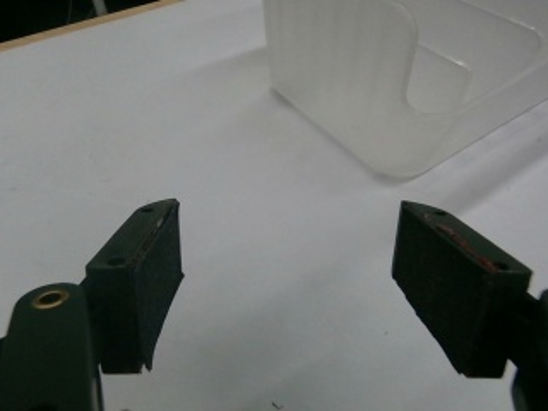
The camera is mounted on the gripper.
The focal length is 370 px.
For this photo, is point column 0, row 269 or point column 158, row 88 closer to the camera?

Point column 0, row 269 is closer.

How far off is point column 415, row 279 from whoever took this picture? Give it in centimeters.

Maybe 9.6 cm.

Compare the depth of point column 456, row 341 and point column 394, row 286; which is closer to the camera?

Looks like point column 456, row 341.

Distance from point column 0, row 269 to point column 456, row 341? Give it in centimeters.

19.3 cm

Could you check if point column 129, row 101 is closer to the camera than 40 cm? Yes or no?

Yes.

